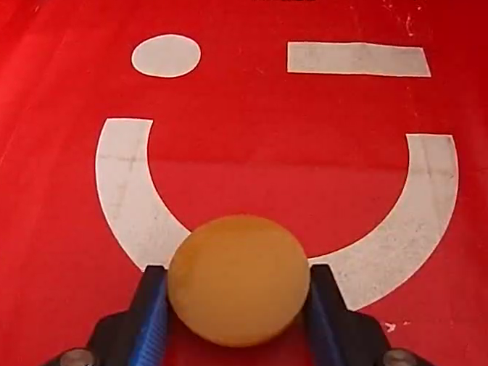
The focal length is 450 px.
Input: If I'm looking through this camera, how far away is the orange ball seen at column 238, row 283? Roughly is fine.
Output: About 4 in.
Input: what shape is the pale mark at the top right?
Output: It's a long, thin rectangle.
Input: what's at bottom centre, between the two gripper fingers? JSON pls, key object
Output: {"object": "smooth, rounded orange-yellow item"}
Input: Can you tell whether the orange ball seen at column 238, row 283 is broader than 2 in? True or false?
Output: False
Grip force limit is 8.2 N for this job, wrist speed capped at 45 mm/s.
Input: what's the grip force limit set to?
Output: 8.2 N
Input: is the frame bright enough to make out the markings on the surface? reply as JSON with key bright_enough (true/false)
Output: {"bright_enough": true}
